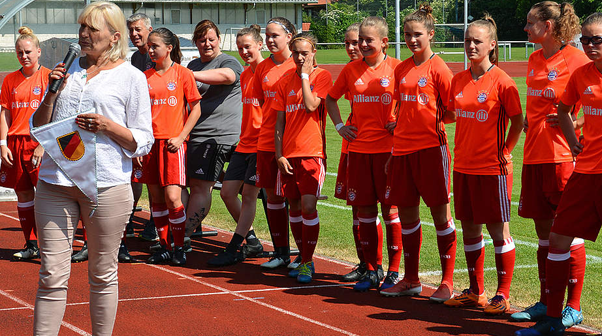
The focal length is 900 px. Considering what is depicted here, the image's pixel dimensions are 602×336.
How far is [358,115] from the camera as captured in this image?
7231 mm

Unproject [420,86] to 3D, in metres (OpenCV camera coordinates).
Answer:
(0.90, -0.62, 6.79)

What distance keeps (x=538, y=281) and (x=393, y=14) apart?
52793 mm

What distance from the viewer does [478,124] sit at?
639 cm

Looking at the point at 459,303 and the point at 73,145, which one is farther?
the point at 459,303

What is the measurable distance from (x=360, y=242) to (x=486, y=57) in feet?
6.65

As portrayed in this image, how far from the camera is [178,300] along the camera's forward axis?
7013mm

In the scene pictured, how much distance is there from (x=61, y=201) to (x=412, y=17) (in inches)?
124

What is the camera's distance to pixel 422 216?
10.7 meters

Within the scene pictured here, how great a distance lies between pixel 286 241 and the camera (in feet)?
27.3

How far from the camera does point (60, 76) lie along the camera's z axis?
4854 mm

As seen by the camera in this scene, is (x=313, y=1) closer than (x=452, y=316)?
No

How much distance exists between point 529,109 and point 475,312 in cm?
156

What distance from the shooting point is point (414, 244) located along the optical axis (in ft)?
23.2

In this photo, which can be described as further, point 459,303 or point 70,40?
point 70,40

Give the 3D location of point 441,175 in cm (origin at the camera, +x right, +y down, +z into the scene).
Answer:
(106, 6, 675)

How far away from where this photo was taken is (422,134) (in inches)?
268

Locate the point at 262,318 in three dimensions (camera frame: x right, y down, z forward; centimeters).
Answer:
(-28, 108, 644)

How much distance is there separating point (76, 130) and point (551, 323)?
3.26m

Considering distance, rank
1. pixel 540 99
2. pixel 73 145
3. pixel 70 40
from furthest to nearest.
pixel 70 40 > pixel 540 99 > pixel 73 145

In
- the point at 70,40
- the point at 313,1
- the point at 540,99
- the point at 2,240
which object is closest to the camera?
the point at 540,99

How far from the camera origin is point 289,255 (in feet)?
27.6

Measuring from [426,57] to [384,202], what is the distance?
120cm
